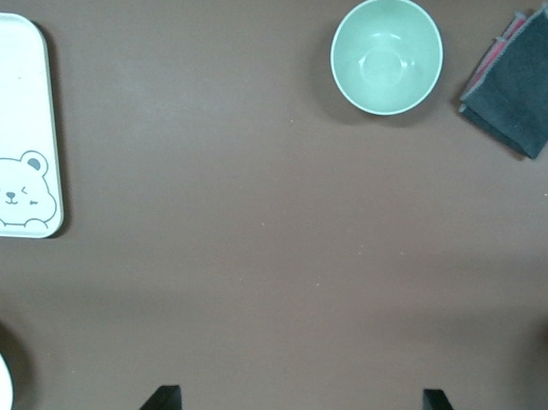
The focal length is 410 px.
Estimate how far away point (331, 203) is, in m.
0.519
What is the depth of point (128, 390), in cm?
57.7
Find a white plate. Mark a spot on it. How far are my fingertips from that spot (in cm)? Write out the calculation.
Where the fingertips would meet: pixel (305, 397), depth ≈ 16.4 cm
White plate: pixel (25, 168), depth ≈ 51.7 cm
Ahead = object depth − fingertip depth = 51.7 − 16.4 = 35.3 cm
Right of the fingertips ≈ -38.0 cm
Down from the fingertips ≈ -16.4 cm
Straight-line distance = √(ahead² + right² + down²) = √(35.3² + (-38.0)² + (-16.4)²) = 54.4 cm
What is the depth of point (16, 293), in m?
0.553
